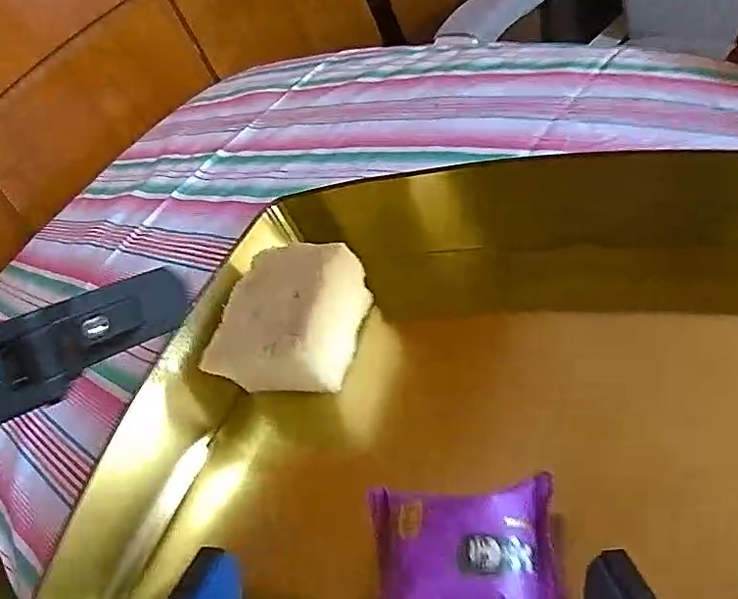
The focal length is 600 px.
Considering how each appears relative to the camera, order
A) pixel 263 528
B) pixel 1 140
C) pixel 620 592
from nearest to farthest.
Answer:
pixel 620 592, pixel 263 528, pixel 1 140

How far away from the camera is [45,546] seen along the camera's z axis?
0.289 meters

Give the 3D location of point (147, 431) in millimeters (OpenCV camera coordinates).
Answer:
(-103, 57, 259)

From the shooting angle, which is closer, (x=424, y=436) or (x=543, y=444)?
(x=543, y=444)

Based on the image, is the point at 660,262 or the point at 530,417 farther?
the point at 660,262

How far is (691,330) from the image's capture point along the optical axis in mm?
225

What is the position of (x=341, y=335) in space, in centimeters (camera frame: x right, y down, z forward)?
(-1.3, 1.6, 27.0)

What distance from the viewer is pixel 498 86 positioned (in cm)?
44.2

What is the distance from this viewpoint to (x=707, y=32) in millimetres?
767

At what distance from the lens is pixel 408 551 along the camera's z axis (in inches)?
6.91

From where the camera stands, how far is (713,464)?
183 mm

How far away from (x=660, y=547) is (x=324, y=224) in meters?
0.239

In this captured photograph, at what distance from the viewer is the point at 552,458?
0.694 ft

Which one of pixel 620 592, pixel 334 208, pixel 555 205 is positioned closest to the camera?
pixel 620 592

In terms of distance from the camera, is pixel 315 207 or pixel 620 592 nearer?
pixel 620 592

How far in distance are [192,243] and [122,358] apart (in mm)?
114

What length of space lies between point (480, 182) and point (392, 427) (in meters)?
0.122

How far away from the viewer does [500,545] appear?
0.548 feet

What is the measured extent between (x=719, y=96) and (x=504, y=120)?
15.0 centimetres

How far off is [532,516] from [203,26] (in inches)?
37.06

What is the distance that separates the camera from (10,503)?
0.331 metres

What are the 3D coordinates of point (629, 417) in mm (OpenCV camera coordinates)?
(99, 43, 210)

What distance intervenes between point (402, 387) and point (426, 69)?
35.7cm
